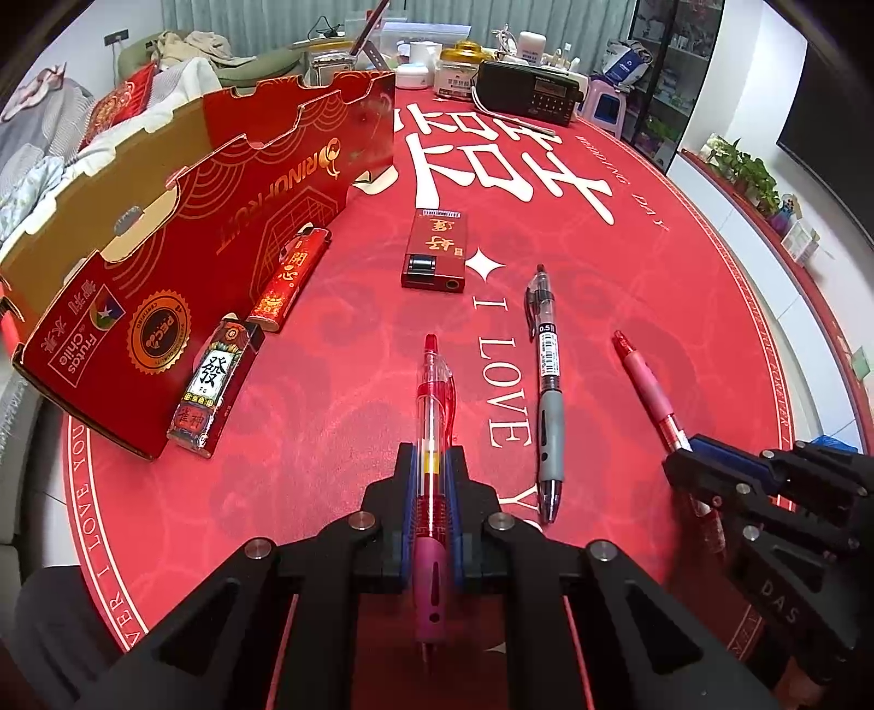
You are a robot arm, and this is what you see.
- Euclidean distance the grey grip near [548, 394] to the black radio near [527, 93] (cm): 49.2
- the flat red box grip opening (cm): 3.3
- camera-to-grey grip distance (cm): 13.9
